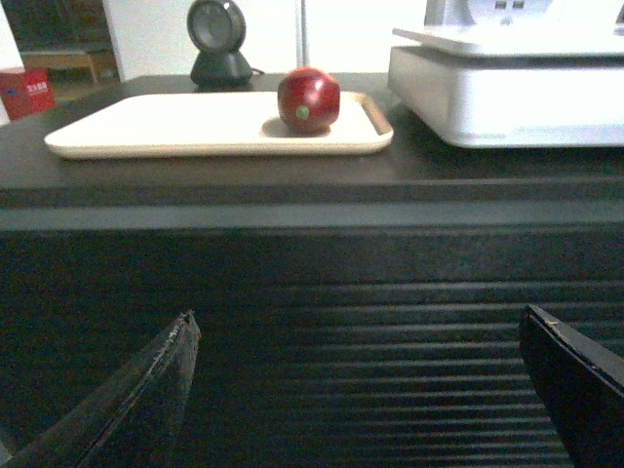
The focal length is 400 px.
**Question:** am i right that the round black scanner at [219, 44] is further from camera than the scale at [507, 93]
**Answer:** Yes.

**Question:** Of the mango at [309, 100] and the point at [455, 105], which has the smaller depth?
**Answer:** The point at [455, 105].

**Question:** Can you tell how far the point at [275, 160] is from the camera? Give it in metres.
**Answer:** 0.329m.

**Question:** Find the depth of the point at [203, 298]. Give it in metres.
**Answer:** 0.317m.

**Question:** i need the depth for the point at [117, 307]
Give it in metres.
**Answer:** 0.323m.

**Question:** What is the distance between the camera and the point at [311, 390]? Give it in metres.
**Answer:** 0.373m.

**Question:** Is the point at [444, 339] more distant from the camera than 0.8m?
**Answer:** No.

